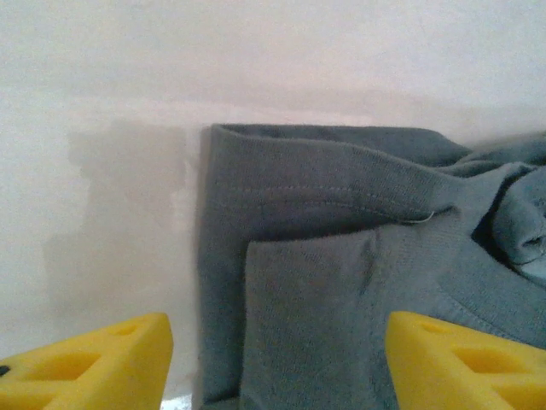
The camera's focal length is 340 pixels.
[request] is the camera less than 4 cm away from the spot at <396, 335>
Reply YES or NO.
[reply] NO.
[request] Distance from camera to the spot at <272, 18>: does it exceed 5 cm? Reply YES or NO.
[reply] YES.
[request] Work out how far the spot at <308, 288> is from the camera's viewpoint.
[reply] ~10.9 cm.
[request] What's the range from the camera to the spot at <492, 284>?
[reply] ~14.5 cm.
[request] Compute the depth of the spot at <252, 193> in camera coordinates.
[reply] ~10.8 cm.
